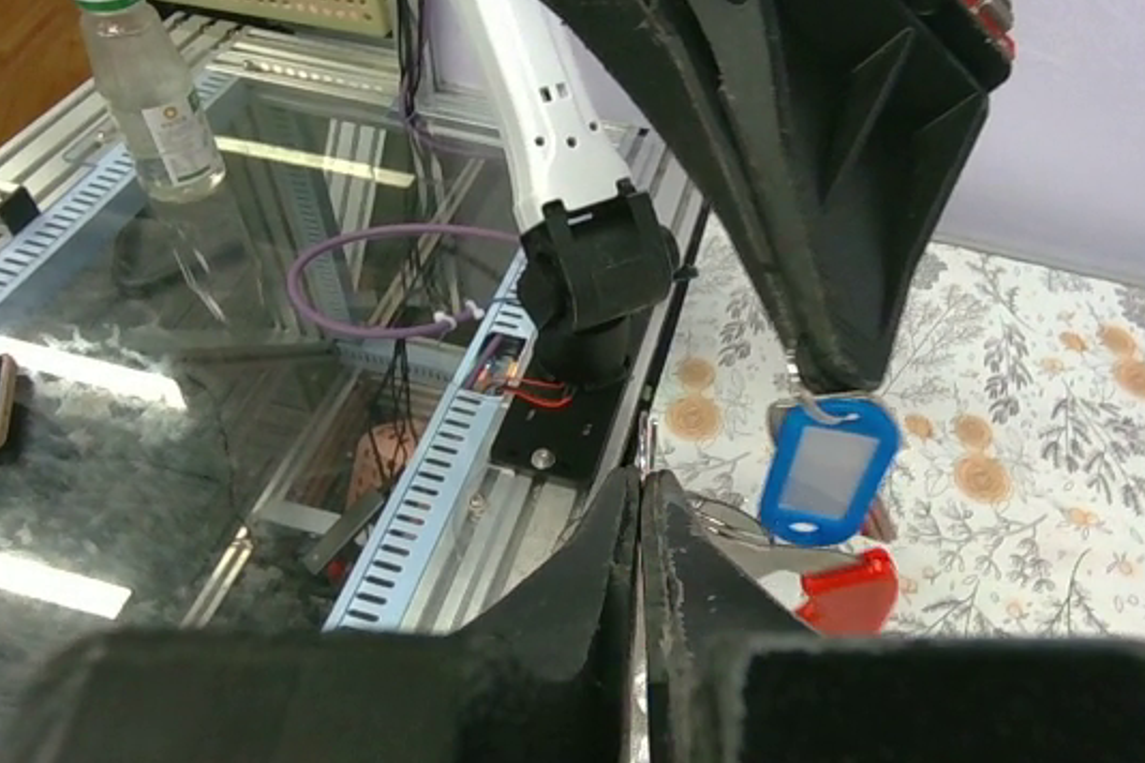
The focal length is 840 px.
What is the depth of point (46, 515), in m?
0.500
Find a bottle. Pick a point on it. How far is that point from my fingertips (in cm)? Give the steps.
Where the fingertips would meet: pixel (644, 487), depth ≈ 14.9 cm
Bottle: pixel (144, 73), depth ≈ 59.9 cm
Ahead = object depth - fingertip depth = 59.9 - 14.9 = 45.0 cm
Right of the fingertips ≈ -36.3 cm
Down from the fingertips ≈ -24.1 cm
Straight-line distance = √(ahead² + right² + down²) = √(45.0² + (-36.3)² + (-24.1)²) = 62.6 cm
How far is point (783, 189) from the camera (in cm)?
15.8
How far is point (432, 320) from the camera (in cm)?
62.7
